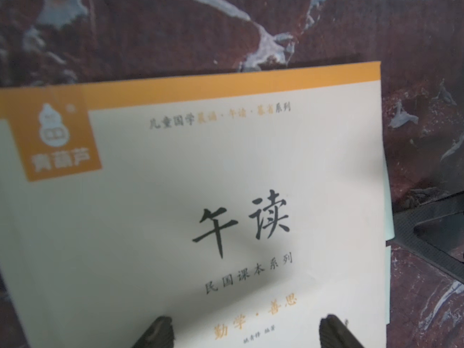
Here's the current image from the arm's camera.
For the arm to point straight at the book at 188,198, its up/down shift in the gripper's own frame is 43 mm up.
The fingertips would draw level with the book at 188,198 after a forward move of 19 mm.
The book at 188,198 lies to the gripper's left.
